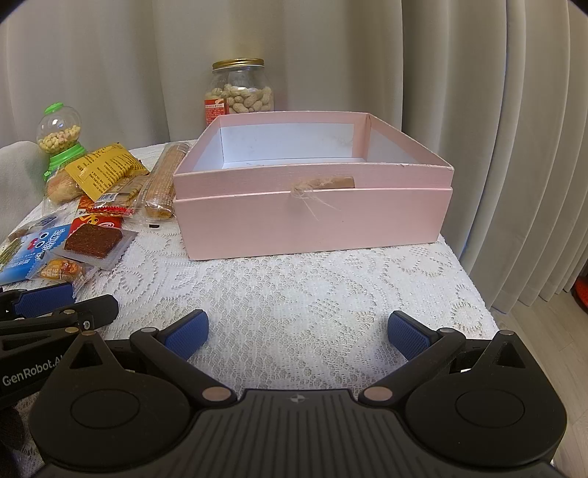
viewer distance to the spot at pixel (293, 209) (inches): 6.3
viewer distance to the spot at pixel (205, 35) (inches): 14.3
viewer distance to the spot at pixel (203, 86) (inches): 16.5
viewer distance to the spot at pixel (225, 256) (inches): 7.1
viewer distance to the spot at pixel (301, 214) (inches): 6.4
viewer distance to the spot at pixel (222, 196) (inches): 5.9
